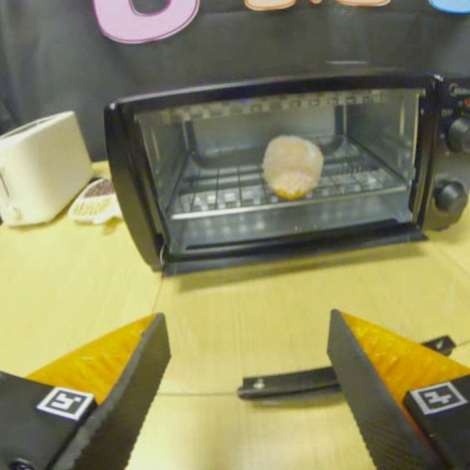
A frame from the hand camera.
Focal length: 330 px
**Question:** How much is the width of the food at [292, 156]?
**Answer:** 5.5cm

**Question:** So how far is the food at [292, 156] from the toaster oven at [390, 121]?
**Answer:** 13.7cm

